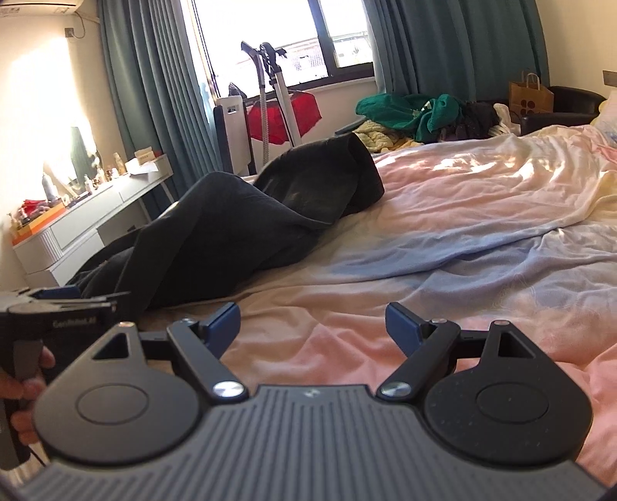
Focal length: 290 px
Report the depth value at point (339, 247).
A: 41.5 centimetres
B: 27.1 centimetres
A: 41.5 centimetres
Give the depth of point (103, 140) relative to the camera.
A: 158.2 centimetres
B: 228.9 centimetres
A: 158.2 centimetres
Could you tell me how far apart point (378, 196) and point (339, 247) really are?
A: 34.0 centimetres
B: 15.6 centimetres
B: 15.6 centimetres
Point (103, 140) is how far from point (213, 88)?
A: 90.2 centimetres
B: 194.6 centimetres
A: 90.2 centimetres
